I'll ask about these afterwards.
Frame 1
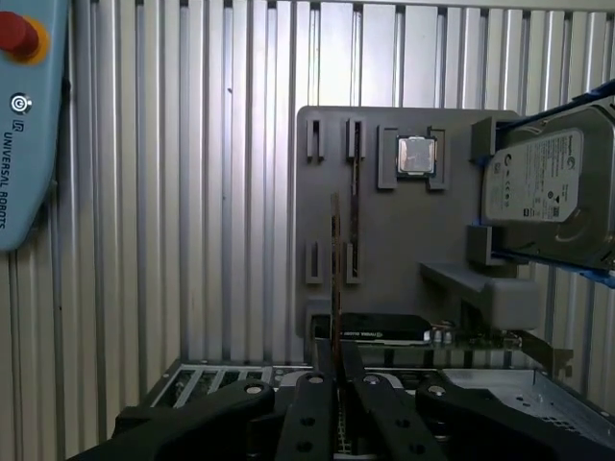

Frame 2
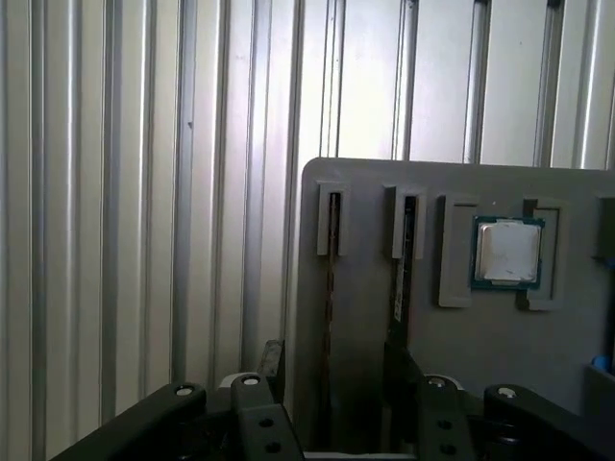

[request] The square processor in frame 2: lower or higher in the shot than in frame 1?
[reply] lower
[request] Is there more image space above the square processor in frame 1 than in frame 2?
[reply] no
